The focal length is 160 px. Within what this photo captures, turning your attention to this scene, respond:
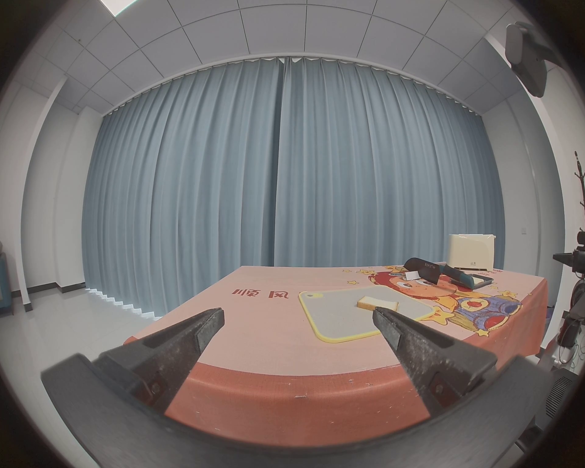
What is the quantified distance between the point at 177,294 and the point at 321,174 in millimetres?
1623

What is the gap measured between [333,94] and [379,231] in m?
1.357

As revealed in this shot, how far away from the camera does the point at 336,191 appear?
119.9cm

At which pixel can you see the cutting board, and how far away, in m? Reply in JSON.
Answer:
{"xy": [332, 317], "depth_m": 0.264}

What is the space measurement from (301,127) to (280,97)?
0.410 meters

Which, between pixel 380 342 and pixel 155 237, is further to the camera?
pixel 155 237

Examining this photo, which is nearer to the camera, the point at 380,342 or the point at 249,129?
the point at 380,342

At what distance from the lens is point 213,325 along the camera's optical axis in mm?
83

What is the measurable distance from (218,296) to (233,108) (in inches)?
63.02

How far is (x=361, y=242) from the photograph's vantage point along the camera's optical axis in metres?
1.191

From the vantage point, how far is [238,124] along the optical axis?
3.956 feet

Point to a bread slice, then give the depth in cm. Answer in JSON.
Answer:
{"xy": [376, 302], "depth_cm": 28.8}

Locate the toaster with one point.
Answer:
[470, 251]

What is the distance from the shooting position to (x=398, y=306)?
278mm

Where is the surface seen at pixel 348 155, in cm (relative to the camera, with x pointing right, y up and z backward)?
(45.8, 64.6, -119.8)

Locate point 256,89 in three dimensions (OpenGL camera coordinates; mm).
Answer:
(-344, 1397, -1199)

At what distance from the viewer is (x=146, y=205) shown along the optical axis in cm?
120.1

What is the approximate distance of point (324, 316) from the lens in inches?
10.54

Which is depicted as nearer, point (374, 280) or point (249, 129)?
point (374, 280)

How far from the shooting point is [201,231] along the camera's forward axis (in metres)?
1.218

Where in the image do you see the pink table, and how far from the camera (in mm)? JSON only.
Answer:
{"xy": [268, 341], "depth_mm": 202}
